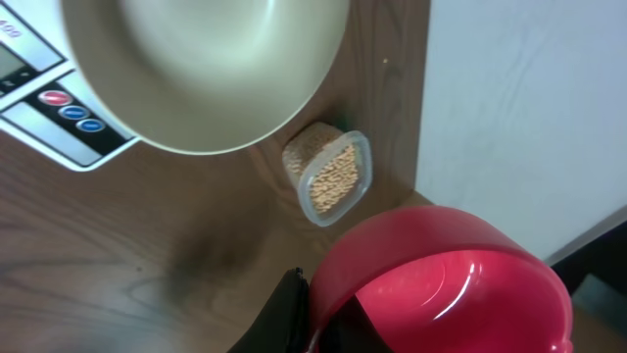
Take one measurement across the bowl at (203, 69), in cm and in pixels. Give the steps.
True span ≈ 15.0 cm
Opposite edges: (84, 77), (323, 77)
Span in the image = 323 - 84 = 239 px
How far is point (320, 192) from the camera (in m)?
0.456
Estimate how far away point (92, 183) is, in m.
0.280
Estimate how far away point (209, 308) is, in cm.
55.2
